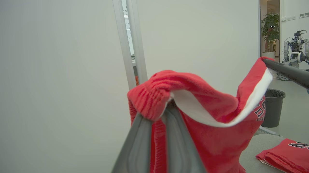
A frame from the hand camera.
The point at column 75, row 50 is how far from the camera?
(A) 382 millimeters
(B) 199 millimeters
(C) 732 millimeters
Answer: A
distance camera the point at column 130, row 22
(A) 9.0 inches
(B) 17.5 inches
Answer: B
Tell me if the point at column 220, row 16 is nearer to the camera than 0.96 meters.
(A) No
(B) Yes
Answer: B
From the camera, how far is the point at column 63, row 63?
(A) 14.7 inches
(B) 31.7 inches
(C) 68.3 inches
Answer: A
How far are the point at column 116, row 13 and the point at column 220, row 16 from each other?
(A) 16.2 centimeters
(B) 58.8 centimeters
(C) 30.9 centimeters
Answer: B
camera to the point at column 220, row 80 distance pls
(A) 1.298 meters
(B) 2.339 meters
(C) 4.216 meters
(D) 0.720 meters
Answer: D
